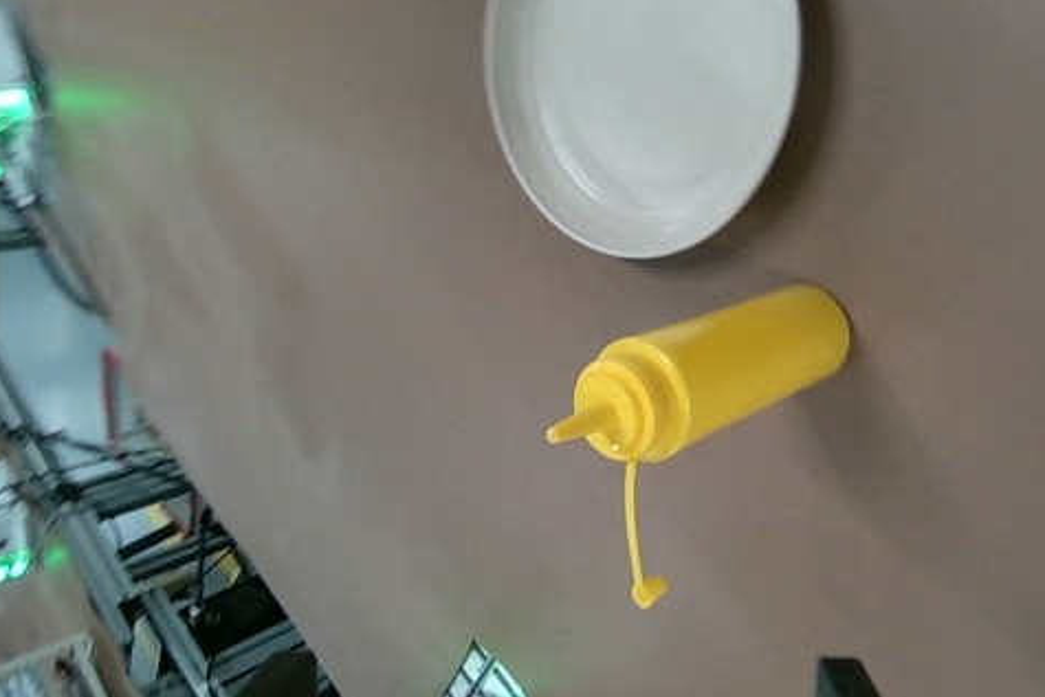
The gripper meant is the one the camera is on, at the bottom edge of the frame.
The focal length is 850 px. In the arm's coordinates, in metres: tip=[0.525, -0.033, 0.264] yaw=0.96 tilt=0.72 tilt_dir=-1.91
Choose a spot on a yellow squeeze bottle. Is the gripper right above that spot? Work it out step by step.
Yellow squeeze bottle: pixel (661, 390)
Spot straight below the gripper: (1001, 366)
Gap right in the picture ≈ -0.075 m
Gap up in the picture ≈ 0.010 m (measured parallel to the ground, though from here the point appears below the landing spot)
Picture right, in the arm's axes = (cos(yaw), sin(yaw)) = (cos(0.96), sin(0.96)) = (0.574, 0.819)
Picture up, in the arm's axes = (-sin(yaw), cos(yaw)) = (-0.819, 0.574)
Move = gap right × picture right + gap up × picture up = -0.075 × (0.574, 0.819) + 0.010 × (-0.819, 0.574) = (-0.051, -0.056) m
Goal = tip + move = (0.525, -0.033) + (-0.051, -0.056) = (0.474, -0.089) m
Length of the move = √((-0.051)² + (-0.056)²) = 0.076 m
Lined up (within 0.02 m)? 0.076 ≥ 0.02, so no
